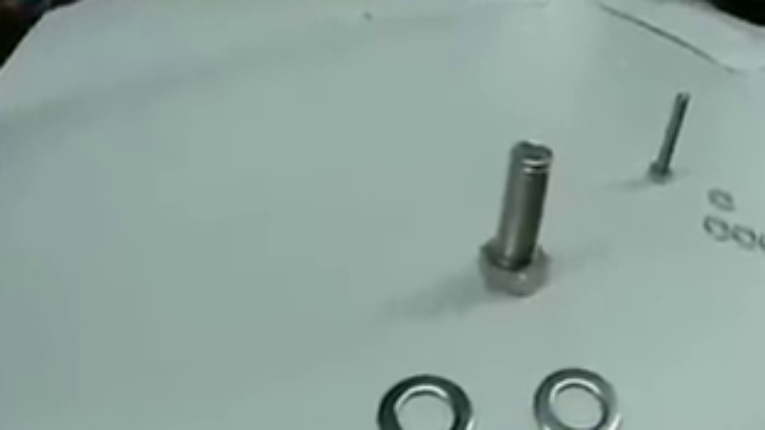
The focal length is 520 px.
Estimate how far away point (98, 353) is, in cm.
21.1
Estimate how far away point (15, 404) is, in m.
0.187
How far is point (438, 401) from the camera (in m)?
0.194
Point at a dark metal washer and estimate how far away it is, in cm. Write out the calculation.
Position in the image: (421, 384)
Endpoints: (380, 416), (472, 416)
Size in pixels = 472 − 380 = 92 px
Physical size ≈ 3.5 cm
Depth = focal length × physical size ÷ size in pixels = 520 × 3.5 ÷ 92 = 19.8 cm
